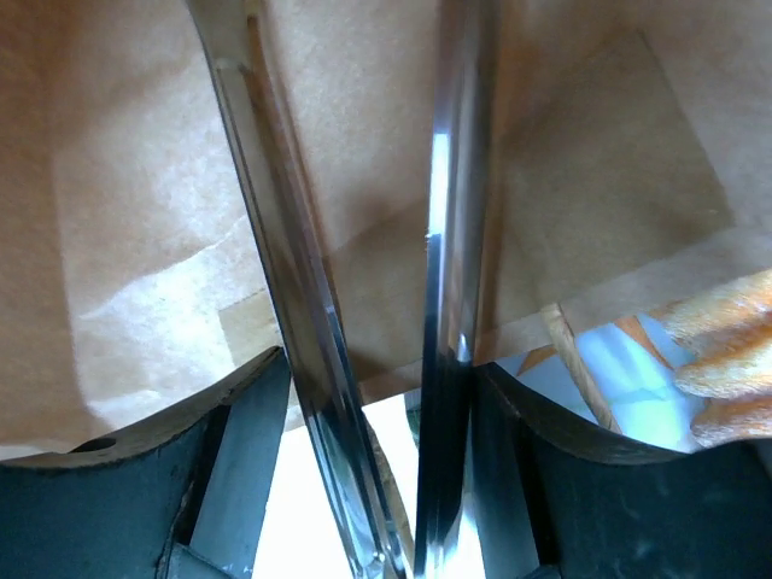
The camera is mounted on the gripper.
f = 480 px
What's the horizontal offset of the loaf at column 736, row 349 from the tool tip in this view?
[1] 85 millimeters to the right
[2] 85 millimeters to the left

1

